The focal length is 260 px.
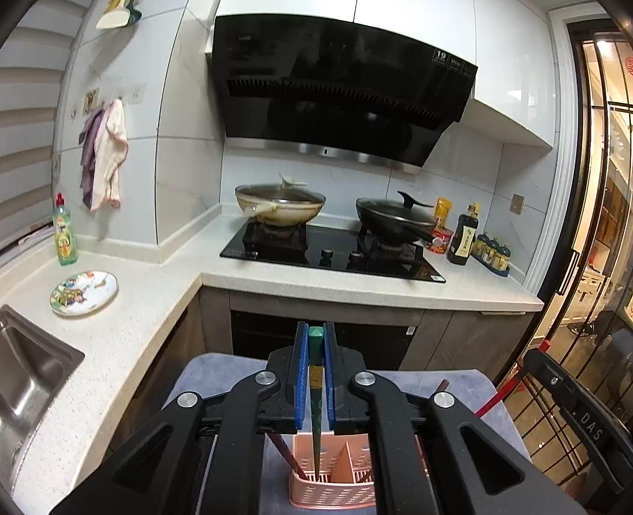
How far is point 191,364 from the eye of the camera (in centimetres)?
44.0

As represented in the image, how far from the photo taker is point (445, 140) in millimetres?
1070

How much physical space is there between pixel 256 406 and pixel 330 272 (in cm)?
70.0

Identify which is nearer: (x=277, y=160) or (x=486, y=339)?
(x=486, y=339)

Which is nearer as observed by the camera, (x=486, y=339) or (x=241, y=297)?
(x=241, y=297)

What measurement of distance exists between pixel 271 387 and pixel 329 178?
1.14 meters

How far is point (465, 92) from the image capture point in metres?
0.64

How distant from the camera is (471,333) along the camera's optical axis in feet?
2.60

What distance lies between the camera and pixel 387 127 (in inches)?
36.02

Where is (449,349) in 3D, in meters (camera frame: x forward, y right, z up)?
(0.821, 0.502, -0.343)

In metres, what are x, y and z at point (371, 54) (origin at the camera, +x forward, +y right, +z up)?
(0.604, 0.173, 0.643)

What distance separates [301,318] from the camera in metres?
0.73

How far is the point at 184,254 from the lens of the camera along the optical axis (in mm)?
718

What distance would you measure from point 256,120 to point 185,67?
426mm

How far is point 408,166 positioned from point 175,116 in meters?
0.95

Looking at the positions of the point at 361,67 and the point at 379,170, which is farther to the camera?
the point at 379,170

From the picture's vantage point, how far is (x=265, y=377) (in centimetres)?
7.7
